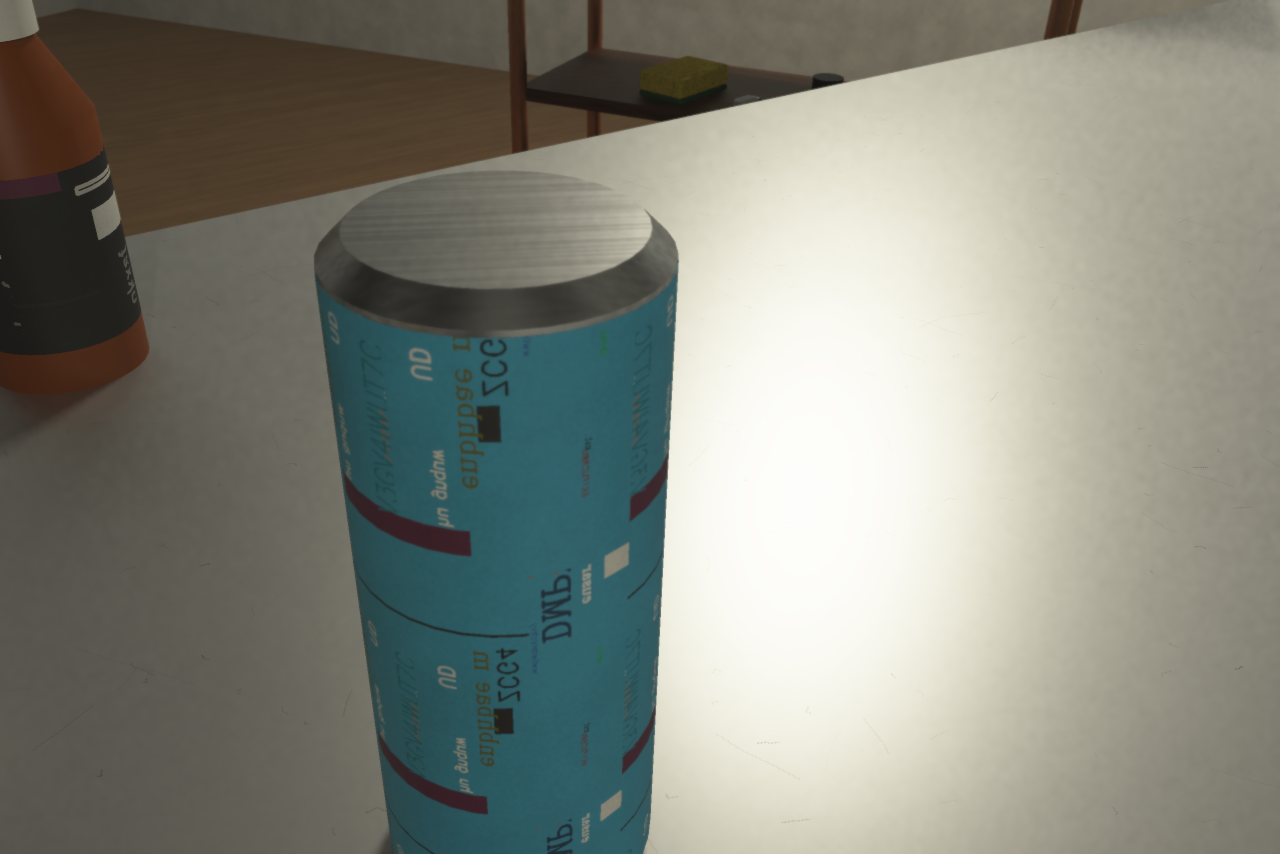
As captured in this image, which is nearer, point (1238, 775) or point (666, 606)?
point (1238, 775)

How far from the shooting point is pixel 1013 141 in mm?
641

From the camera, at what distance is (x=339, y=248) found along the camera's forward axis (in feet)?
0.514

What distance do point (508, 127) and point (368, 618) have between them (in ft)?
8.297

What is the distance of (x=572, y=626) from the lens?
6.88 inches

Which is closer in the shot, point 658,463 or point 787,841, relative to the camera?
point 658,463

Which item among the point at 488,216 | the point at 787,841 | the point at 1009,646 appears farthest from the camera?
the point at 1009,646

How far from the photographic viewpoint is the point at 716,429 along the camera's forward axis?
37.1 cm

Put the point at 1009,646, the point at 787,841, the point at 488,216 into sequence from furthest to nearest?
the point at 1009,646, the point at 787,841, the point at 488,216

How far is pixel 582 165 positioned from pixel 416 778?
436 mm

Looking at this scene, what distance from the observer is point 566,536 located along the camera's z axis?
16.5cm

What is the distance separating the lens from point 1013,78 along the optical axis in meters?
0.757

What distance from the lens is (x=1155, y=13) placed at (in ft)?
7.731

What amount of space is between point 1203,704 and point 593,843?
0.521ft

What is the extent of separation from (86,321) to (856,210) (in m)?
0.340

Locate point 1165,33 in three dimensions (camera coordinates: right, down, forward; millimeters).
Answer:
(410, -307, 884)

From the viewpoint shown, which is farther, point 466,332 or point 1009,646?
point 1009,646

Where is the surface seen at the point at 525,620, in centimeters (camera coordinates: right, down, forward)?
(-1.7, 2.9, 17.1)

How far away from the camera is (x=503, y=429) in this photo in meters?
0.153

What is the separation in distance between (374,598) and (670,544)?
0.148 m

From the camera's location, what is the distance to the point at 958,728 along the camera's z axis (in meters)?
0.263

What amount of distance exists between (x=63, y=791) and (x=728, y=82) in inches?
51.32

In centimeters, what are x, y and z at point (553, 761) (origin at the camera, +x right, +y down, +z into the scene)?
(-1.4, 5.6, 18.9)
